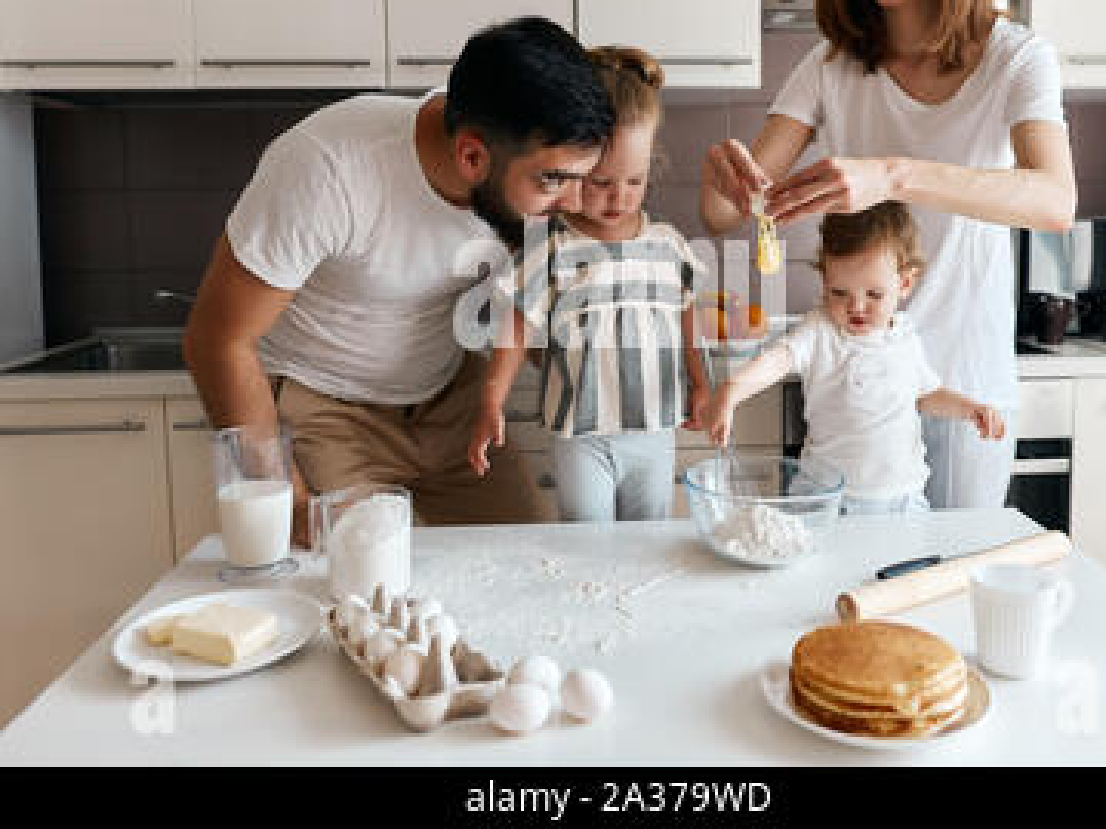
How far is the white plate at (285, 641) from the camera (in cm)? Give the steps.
Endpoints: (111, 657), (322, 615)
Physical size: about 18.5 cm
Size in the image = sqrt((322 - 111)^2 + (657 - 615)^2) = 215 px
Focal length: about 990 px
Distance from the camera = focal length * physical size / size in the image = 990 * 18.5 / 215 = 85.2 cm
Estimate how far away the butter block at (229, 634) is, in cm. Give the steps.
Endpoints: (173, 623), (273, 638)
Physical size: about 8.4 cm
Size in the image = sqrt((273 - 173)^2 + (638 - 623)^2) = 101 px
Distance from the camera = focal length * physical size / size in the image = 990 * 8.4 / 101 = 82.3 cm
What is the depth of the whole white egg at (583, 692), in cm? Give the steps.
Endpoints: (585, 667), (585, 724)
Physical size: about 4.2 cm
Size in the image = 724 - 667 = 57 px
Distance from the camera = focal length * physical size / size in the image = 990 * 4.2 / 57 = 72.9 cm
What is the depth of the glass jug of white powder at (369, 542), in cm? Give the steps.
Endpoints: (365, 486), (365, 597)
Physical size: about 10.7 cm
Size in the image = 597 - 486 = 111 px
Distance from the camera = focal length * physical size / size in the image = 990 * 10.7 / 111 = 95.4 cm
